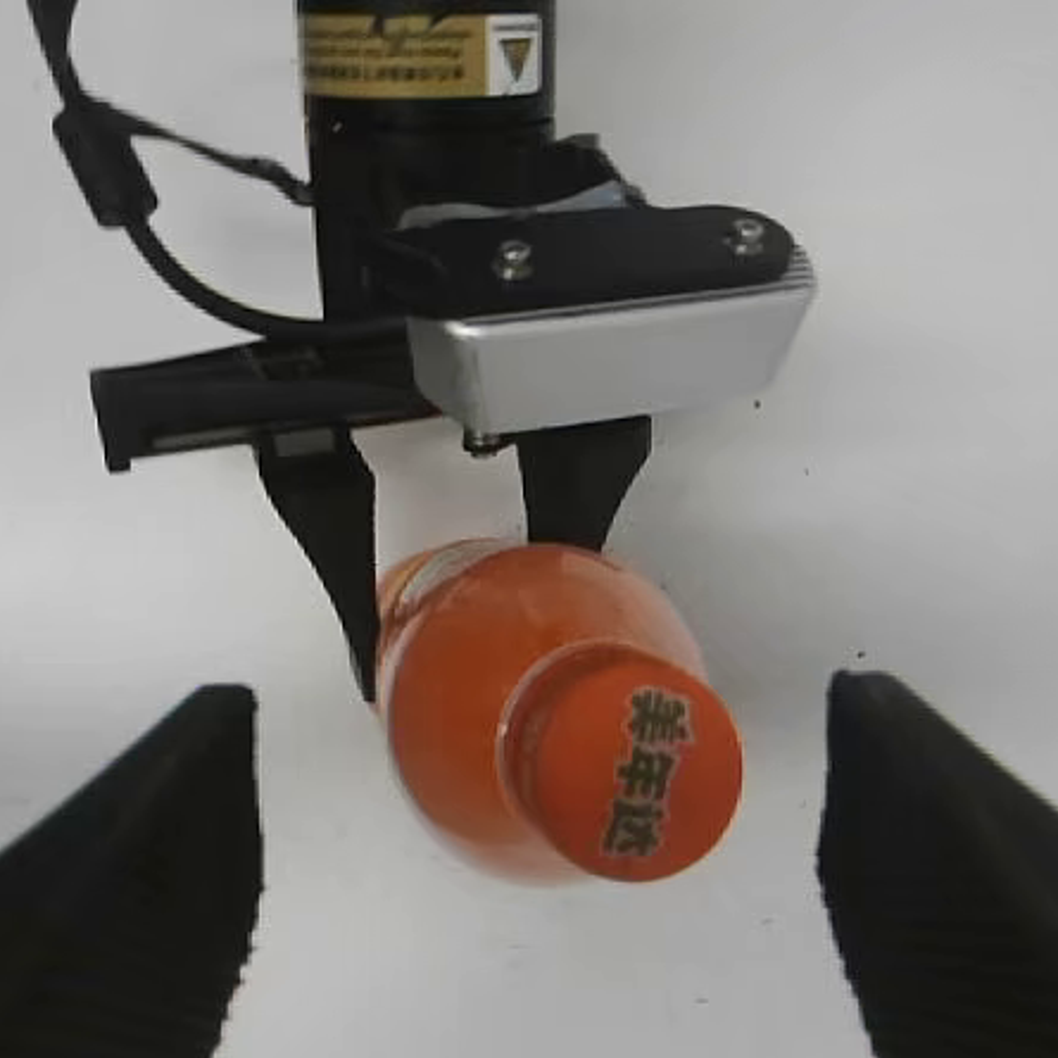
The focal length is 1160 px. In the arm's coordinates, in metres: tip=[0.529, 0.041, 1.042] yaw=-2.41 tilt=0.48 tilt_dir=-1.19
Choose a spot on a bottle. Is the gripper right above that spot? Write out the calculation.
Bottle: pixel (564, 742)
Where the gripper would land: (491, 716)
Offset right in the picture ≈ 0.007 m
Offset up in the picture ≈ -0.002 m
Picture right, in the arm's axes = (cos(yaw), sin(yaw)) = (cos(-2.41), sin(-2.41)) = (-0.744, -0.668)
Picture up, in the arm's axes = (-sin(yaw), cos(yaw)) = (0.668, -0.744)
Move = offset right · picture right + offset up · picture up = 0.007 · (-0.744, -0.668) + (-0.002) · (0.668, -0.744) = (-0.007, -0.003) m
Goal = tip + move = (0.529, 0.041) + (-0.007, -0.003) = (0.522, 0.038) m
Length of the move = √((-0.007)² + (-0.003)²) = 0.008 m
Lined up (within 0.02 m)? 0.008 < 0.02, so yes
